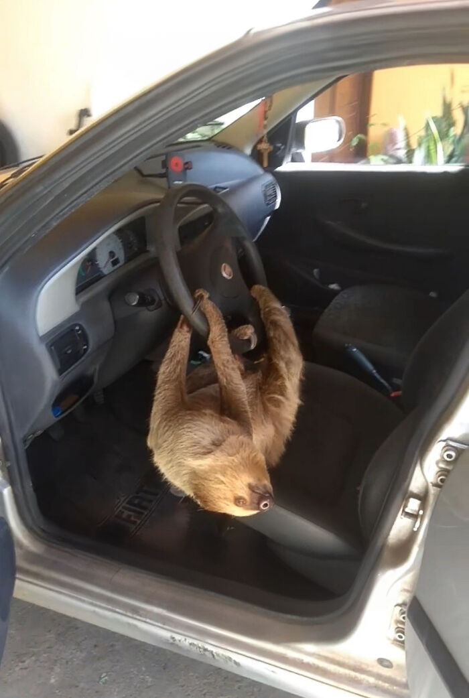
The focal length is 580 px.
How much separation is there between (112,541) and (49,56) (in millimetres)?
3671

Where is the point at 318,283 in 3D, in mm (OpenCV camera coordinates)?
(393, -308, 2699)

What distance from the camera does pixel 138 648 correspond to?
1660 millimetres

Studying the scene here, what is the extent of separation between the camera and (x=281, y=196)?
2674 millimetres

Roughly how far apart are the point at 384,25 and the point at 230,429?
823mm

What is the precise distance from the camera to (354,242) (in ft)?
8.51

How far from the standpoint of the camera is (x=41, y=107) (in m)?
4.29

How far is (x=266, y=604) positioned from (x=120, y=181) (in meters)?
1.36

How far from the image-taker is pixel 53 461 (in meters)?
2.03

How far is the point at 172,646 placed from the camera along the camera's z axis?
1288mm

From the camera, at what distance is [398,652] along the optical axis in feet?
3.46

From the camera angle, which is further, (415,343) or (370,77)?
(370,77)

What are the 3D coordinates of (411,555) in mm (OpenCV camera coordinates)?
(300, 352, 982)

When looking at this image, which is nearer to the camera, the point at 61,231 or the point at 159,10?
the point at 61,231

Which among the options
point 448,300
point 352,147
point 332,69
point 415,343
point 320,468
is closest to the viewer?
point 332,69

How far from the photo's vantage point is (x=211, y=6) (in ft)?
11.5

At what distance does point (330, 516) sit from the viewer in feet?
4.36

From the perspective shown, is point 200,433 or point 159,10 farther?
point 159,10

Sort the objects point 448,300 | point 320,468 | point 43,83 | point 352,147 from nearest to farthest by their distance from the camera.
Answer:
1. point 320,468
2. point 448,300
3. point 352,147
4. point 43,83

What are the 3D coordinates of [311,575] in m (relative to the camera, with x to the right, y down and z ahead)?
(0.19, 0.55, 1.41)

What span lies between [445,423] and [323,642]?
53cm

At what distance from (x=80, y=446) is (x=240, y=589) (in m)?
0.96

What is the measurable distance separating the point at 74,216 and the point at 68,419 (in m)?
0.89
